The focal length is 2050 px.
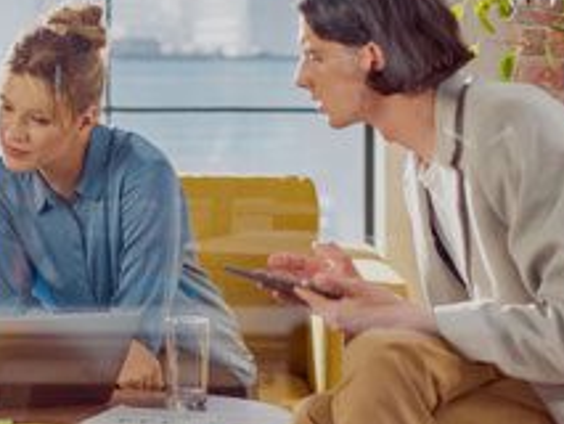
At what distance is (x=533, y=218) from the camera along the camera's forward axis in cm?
305

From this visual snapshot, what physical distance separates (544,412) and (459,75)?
527 mm

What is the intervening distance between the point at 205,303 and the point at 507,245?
17.9 inches

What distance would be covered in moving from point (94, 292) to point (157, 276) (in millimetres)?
94

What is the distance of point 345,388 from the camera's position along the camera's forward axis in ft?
9.95

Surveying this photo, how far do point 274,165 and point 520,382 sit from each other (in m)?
0.52

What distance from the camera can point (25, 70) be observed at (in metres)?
2.90

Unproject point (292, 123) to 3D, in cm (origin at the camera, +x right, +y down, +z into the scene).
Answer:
(1, -13, 297)

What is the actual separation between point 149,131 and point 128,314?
10.4 inches

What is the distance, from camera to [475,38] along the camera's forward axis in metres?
3.08

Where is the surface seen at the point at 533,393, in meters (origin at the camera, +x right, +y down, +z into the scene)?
(0.38, 0.27, 3.14)

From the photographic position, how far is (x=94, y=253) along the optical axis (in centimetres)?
293

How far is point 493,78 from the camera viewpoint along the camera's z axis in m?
3.09

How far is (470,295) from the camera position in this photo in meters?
3.08

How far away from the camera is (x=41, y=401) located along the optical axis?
294cm

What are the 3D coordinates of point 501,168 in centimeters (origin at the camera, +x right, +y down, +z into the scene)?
(32, -6, 306)

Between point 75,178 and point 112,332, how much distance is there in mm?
228

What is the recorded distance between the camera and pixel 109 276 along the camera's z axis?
294cm
